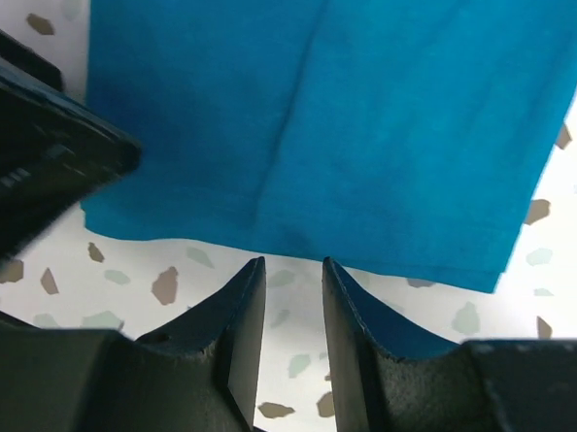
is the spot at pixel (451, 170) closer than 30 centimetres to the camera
yes
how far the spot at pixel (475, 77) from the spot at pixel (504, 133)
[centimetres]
approximately 2.8 centimetres
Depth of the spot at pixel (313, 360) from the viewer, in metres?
approximately 0.200 metres
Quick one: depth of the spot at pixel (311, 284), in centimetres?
approximately 18.6 centimetres
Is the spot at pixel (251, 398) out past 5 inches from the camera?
no
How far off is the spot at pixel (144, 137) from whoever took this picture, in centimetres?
approximately 16.0 centimetres
